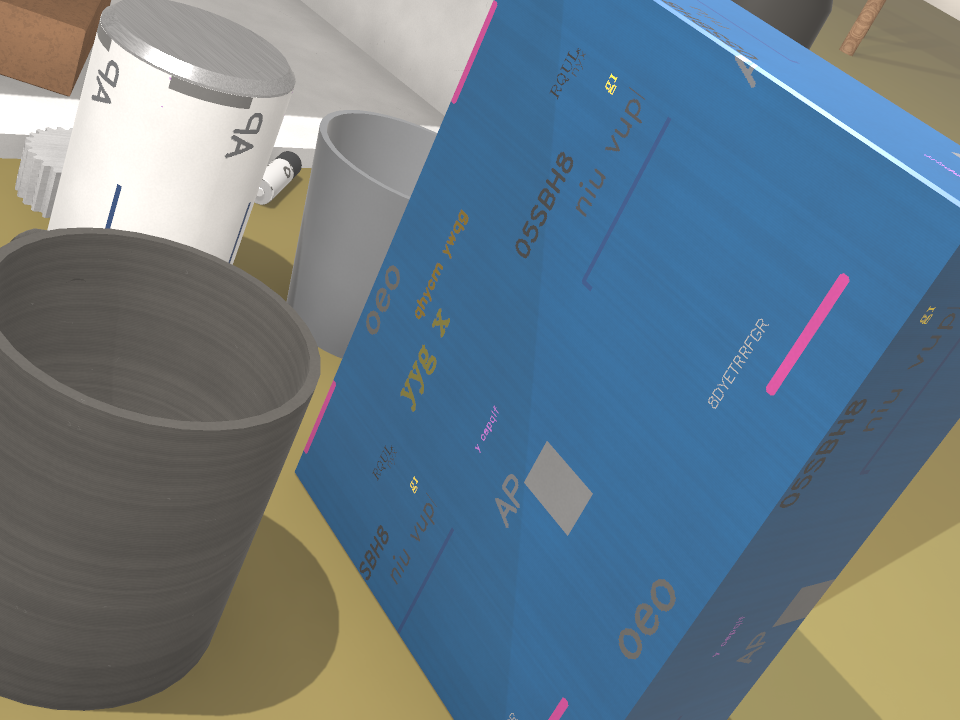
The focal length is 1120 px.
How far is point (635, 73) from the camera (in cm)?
28.3
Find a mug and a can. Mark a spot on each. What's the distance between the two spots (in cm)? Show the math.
Mug: pixel (126, 486), depth ≈ 25.3 cm
Can: pixel (173, 126), depth ≈ 39.9 cm
Difference in the image plane ≈ 11.6 cm
Depth difference = 39.9 - 25.3 = 14.6 cm
Distance = sqrt(difference in the image plane^2 + depth difference^2) = sqrt(11.6^2 + 14.6^2) = 18.6 cm
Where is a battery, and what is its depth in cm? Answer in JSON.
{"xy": [278, 176], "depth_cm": 58.3}
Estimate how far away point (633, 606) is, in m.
0.286
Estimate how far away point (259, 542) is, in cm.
37.2
